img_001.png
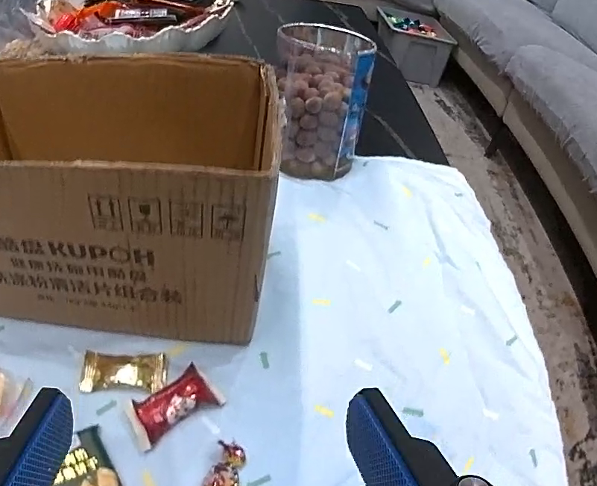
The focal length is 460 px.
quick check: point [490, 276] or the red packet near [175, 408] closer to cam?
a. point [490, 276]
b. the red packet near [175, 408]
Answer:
b.
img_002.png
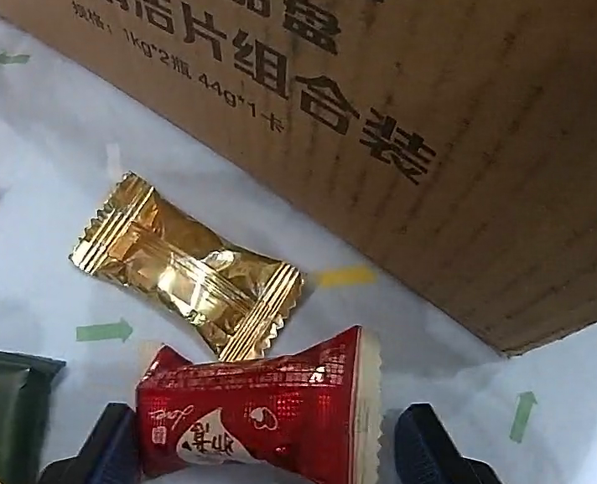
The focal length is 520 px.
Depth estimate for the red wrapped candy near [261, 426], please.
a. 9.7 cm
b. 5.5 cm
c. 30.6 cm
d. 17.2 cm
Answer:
a.
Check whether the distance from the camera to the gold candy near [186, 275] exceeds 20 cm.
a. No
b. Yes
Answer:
a.
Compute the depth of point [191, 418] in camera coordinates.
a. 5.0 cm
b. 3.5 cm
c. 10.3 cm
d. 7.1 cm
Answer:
c.
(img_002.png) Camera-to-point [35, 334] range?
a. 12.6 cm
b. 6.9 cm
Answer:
a.
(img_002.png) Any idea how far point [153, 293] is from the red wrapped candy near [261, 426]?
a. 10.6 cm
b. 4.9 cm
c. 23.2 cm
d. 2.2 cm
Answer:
b.
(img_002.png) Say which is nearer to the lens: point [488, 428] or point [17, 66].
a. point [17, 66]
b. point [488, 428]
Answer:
b.
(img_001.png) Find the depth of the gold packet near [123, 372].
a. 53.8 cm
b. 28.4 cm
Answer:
b.
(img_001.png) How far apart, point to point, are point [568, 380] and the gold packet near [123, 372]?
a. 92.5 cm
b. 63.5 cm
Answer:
a.
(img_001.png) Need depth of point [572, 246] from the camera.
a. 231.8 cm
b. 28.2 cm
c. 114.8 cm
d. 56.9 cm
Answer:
c.
